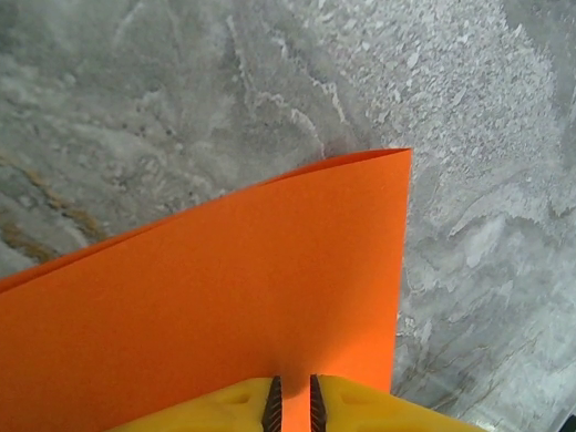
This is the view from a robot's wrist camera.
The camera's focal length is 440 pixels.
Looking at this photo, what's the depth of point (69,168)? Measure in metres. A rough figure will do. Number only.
0.05
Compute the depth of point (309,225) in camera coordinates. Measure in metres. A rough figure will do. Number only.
0.08
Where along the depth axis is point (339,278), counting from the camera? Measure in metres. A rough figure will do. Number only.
0.09
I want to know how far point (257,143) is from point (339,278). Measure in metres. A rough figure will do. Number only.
0.04
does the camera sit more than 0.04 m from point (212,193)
Yes
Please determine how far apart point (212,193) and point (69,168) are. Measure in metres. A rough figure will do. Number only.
0.02
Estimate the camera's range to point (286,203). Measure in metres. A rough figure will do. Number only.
0.08
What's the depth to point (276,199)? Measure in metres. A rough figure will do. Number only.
0.07
